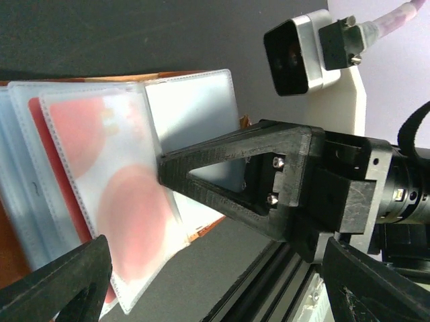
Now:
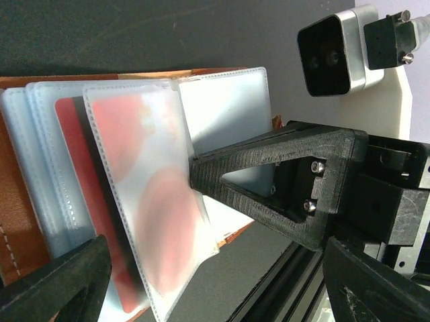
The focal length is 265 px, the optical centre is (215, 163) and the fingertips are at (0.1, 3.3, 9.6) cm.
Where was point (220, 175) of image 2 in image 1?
[186, 171]
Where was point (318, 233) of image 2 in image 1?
[281, 224]
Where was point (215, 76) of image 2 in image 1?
[180, 79]
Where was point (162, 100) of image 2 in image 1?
[125, 102]
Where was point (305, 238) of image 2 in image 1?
[269, 229]
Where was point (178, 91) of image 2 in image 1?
[143, 93]
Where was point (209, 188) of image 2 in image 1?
[177, 184]
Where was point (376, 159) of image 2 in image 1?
[333, 154]
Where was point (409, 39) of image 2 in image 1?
[357, 42]
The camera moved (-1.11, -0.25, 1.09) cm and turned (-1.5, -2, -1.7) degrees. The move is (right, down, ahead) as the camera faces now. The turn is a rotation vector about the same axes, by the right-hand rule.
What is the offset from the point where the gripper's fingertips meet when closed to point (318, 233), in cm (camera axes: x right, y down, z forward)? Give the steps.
Match in image 1: (281, 224)
Lens distortion: small
With the camera's turn undone = (281, 224) rotated by (1.5, 2, 1.7) degrees = (289, 219)
Disparity in x = 289 − 318 = -29 px
Pixels from centre = 289 − 215 = 74 px
Depth = (focal length × move right − pixels from centre × move ahead) / disparity = (265 × (-1.11) − 74 × 1.09) / (-29) = (-294.15 − 80.66) / (-29) = -374.81 / (-29) = 12.9 cm
Right of the camera = (x − centre x) × depth / focal length = (318 − 215) × 12.9 / 265 = 5.0 cm
Down from the camera = (y − centre y) × depth / focal length = (233 − 163) × 12.9 / 265 = 3.4 cm
From the fingertips = (right, down, depth) − fingertips = (5.0, 3.4, 12.9) − (0.1, 3.3, 9.6) = (4.9, 0.1, 3.3) cm
Between the fingers? no
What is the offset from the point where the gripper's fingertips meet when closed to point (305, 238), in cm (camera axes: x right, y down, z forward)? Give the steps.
Match in image 1: (269, 229)
Lens distortion: small
With the camera's turn undone = (269, 229) rotated by (1.5, 2, 1.7) degrees = (276, 224)
Disparity in x = 276 − 305 = -29 px
Pixels from centre = 276 − 215 = 61 px
Depth = (focal length × move right − pixels from centre × move ahead) / disparity = (265 × (-1.11) − 61 × 1.09) / (-29) = (-294.15 − 66.49) / (-29) = -360.64 / (-29) = 12.4 cm
Right of the camera = (x − centre x) × depth / focal length = (305 − 215) × 12.4 / 265 = 4.2 cm
Down from the camera = (y − centre y) × depth / focal length = (238 − 163) × 12.4 / 265 = 3.5 cm
From the fingertips = (right, down, depth) − fingertips = (4.2, 3.5, 12.4) − (0.1, 3.3, 9.6) = (4.1, 0.2, 2.8) cm
Between the fingers? no
